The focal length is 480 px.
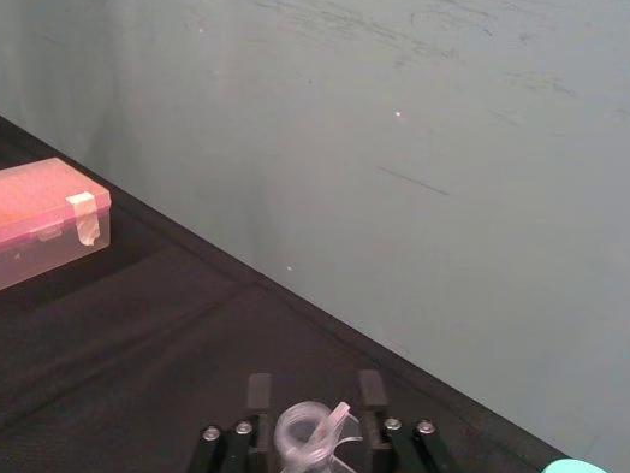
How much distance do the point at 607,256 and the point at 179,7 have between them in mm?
773

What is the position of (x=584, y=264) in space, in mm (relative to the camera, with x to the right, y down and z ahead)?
(344, 35, 618)

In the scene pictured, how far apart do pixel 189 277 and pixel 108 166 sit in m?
0.870

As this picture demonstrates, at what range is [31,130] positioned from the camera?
4.214ft

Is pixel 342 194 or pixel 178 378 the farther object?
pixel 342 194

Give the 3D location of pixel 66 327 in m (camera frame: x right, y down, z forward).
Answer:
(-0.176, 0.065, 0.327)

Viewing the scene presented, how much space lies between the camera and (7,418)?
26.4 centimetres

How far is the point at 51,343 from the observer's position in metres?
0.313

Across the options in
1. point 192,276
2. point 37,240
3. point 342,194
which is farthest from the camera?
point 342,194

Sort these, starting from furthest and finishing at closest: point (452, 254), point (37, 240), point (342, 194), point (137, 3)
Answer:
point (137, 3), point (342, 194), point (452, 254), point (37, 240)

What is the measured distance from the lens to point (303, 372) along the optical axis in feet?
1.103

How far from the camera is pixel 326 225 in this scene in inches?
32.66

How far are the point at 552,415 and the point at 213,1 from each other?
2.795 ft

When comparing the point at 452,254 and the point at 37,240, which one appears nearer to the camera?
the point at 37,240

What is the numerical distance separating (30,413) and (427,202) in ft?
1.870

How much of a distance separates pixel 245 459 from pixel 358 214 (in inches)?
26.47

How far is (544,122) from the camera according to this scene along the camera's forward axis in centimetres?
57.9

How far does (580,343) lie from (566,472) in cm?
57.9

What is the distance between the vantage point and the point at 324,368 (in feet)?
1.121

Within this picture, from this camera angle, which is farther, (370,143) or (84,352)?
(370,143)

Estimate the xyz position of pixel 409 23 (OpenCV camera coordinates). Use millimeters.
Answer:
(124, -281, 620)

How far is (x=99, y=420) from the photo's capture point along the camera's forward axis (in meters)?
0.275

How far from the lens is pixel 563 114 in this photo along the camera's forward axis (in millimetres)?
565
